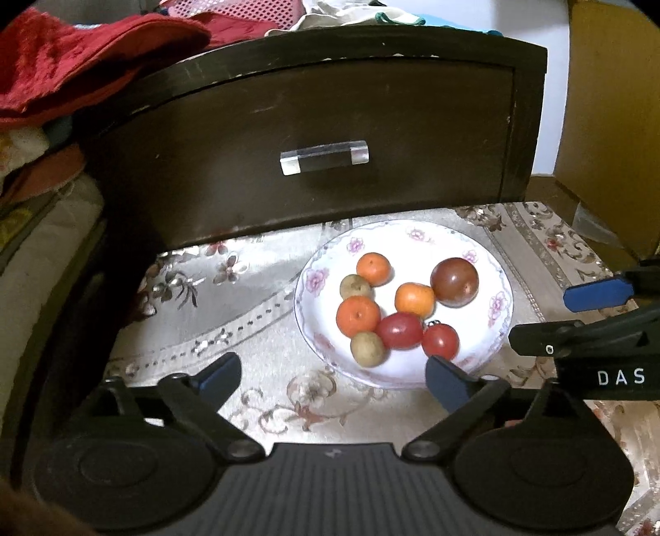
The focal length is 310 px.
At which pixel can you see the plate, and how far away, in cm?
(417,237), 29.7 cm

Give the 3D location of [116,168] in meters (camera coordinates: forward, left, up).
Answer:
(0.274, 0.251, 0.137)

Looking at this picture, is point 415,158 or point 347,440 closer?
point 347,440

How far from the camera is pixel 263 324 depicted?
27.4 centimetres

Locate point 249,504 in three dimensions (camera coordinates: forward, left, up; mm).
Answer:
(43, 15, -39)

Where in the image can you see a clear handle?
(324, 159)

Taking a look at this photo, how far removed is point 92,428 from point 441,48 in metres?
0.36

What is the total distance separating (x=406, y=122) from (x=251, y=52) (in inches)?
6.71

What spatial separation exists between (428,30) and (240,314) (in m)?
0.33

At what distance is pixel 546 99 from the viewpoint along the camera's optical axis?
1.866 feet

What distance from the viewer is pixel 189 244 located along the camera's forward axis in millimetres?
364

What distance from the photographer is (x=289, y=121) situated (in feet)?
0.89

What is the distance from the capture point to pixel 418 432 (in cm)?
18.9

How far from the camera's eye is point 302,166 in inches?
11.46

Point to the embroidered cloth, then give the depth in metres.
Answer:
[198, 313], 0.292 metres

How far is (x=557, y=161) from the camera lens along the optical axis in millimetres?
689

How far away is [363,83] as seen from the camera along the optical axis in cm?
24.9

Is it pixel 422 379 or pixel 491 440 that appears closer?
pixel 491 440

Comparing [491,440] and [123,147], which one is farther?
[123,147]

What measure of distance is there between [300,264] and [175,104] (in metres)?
0.22
